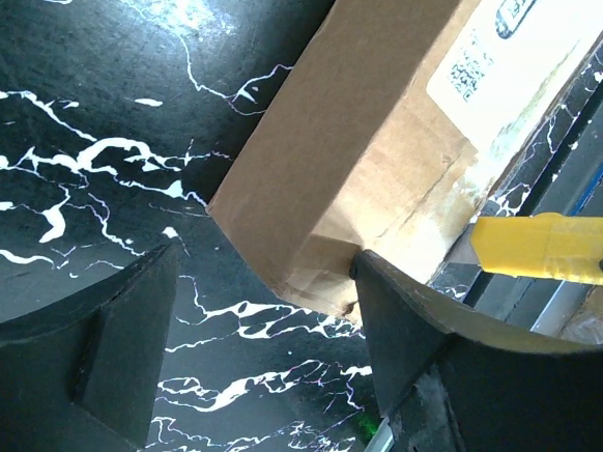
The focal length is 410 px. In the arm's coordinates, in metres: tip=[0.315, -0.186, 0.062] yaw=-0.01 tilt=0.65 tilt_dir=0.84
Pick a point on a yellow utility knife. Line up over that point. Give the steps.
Yellow utility knife: pixel (544, 245)
Where the gripper would land: (267, 259)
Error right in the picture ≈ 0.087 m
Error up in the picture ≈ 0.008 m
Picture right, in the arm's axes = (cos(yaw), sin(yaw)) = (cos(-0.01), sin(-0.01)) = (1.000, -0.010)
Picture up, in the arm's axes = (-sin(yaw), cos(yaw)) = (0.010, 1.000)
Move = error right × picture right + error up × picture up = 0.087 × (1.000, -0.010) + 0.008 × (0.010, 1.000) = (0.087, 0.007) m
Goal = tip + move = (0.315, -0.186) + (0.087, 0.007) = (0.402, -0.179) m
Length of the move = √(0.087² + 0.007²) = 0.087 m
Lined up before the move (within 0.02 m)? 0.087 ≥ 0.02, so no
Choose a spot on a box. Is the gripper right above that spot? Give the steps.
Box: pixel (440, 57)
Where the gripper would land: (267, 259)
Error right in the picture ≈ 0.048 m
Error up in the picture ≈ 0.070 m
Picture right, in the arm's axes = (cos(yaw), sin(yaw)) = (cos(-0.01), sin(-0.01)) = (1.000, -0.010)
Picture up, in the arm's axes = (-sin(yaw), cos(yaw)) = (0.010, 1.000)
Move = error right × picture right + error up × picture up = 0.048 × (1.000, -0.010) + 0.070 × (0.010, 1.000) = (0.049, 0.070) m
Goal = tip + move = (0.315, -0.186) + (0.049, 0.070) = (0.364, -0.116) m
Length of the move = √(0.049² + 0.070²) = 0.085 m
Lined up (within 0.02 m)? 0.085 ≥ 0.02, so no
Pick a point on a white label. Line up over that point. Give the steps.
White label: pixel (537, 22)
Where the gripper would land: (267, 259)
Error right in the picture ≈ 0.090 m
Error up in the picture ≈ 0.082 m
Picture right, in the arm's axes = (cos(yaw), sin(yaw)) = (cos(-0.01), sin(-0.01)) = (1.000, -0.010)
Picture up, in the arm's axes = (-sin(yaw), cos(yaw)) = (0.010, 1.000)
Move = error right × picture right + error up × picture up = 0.090 × (1.000, -0.010) + 0.082 × (0.010, 1.000) = (0.091, 0.081) m
Goal = tip + move = (0.315, -0.186) + (0.091, 0.081) = (0.406, -0.105) m
Length of the move = √(0.091² + 0.081²) = 0.122 m
Lined up before the move (within 0.02 m)? 0.122 ≥ 0.02, so no
